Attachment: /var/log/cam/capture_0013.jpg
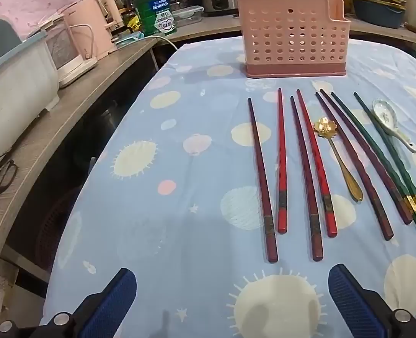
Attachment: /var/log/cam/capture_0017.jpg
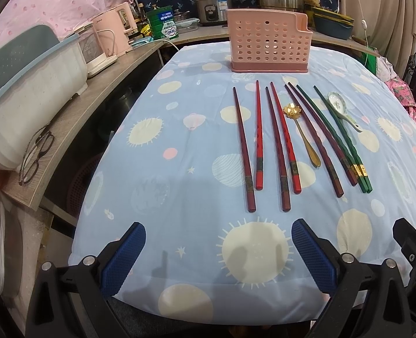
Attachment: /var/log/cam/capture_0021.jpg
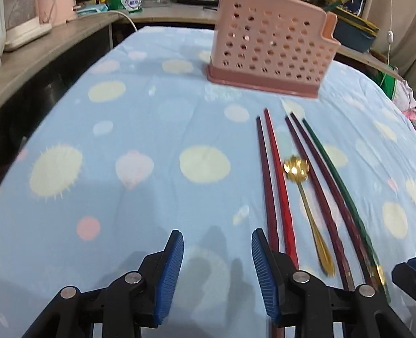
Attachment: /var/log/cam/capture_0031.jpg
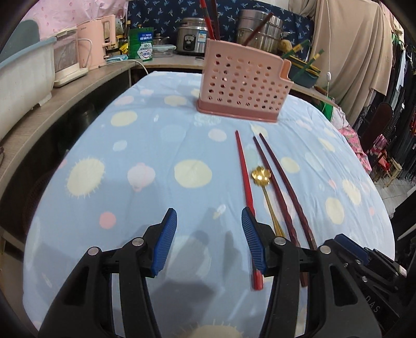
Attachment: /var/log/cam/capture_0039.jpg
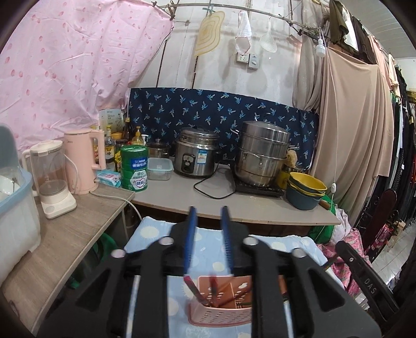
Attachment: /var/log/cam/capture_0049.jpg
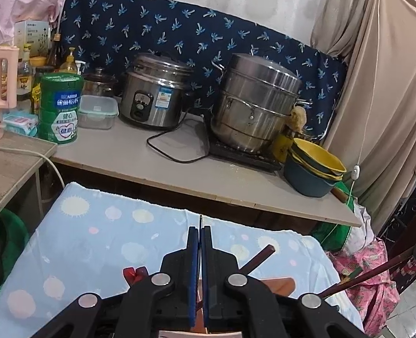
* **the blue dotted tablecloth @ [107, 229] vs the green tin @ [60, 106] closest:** the blue dotted tablecloth
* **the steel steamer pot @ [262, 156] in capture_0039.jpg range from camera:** 29.0 inches
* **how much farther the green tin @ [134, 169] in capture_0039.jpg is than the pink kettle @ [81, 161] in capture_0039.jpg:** 6.3 inches
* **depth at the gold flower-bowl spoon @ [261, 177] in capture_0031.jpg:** 7.8 inches
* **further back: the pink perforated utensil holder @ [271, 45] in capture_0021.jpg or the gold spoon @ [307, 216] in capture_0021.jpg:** the pink perforated utensil holder
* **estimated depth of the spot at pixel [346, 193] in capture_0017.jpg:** 6.1 inches
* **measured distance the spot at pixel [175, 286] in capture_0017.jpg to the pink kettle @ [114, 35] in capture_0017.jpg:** 32.8 inches
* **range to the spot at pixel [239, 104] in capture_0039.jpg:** 39.5 inches
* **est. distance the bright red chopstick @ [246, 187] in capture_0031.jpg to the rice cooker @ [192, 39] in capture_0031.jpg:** 35.6 inches
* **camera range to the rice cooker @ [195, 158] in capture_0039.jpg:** 32.9 inches
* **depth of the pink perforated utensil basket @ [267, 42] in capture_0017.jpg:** 11.0 inches
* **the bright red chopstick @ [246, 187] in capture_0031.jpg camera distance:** 7.5 inches
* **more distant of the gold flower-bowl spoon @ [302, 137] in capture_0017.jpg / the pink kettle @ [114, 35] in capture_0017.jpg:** the pink kettle
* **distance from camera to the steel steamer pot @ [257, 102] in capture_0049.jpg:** 28.5 inches
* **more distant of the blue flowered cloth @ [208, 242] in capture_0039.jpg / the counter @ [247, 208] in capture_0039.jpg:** the counter
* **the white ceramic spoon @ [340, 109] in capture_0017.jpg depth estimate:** 9.2 inches
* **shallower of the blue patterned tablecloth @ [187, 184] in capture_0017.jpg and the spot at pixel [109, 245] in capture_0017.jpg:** the spot at pixel [109, 245] in capture_0017.jpg
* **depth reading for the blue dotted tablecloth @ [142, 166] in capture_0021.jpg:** 7.6 inches
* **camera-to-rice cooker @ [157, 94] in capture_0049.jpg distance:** 30.0 inches
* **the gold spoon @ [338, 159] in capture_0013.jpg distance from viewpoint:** 8.6 inches
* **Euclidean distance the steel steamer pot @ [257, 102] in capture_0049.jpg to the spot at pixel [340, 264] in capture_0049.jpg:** 29.1 inches
